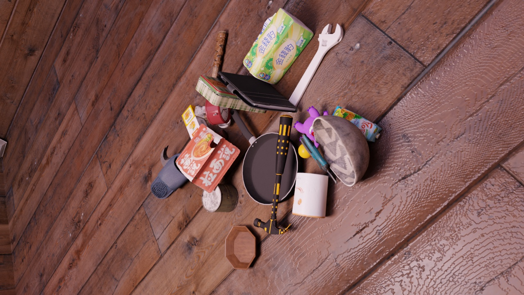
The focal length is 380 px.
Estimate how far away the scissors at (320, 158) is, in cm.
95.4
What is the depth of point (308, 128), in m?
0.953
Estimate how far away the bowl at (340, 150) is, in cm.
87.3
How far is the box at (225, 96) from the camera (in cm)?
110.2
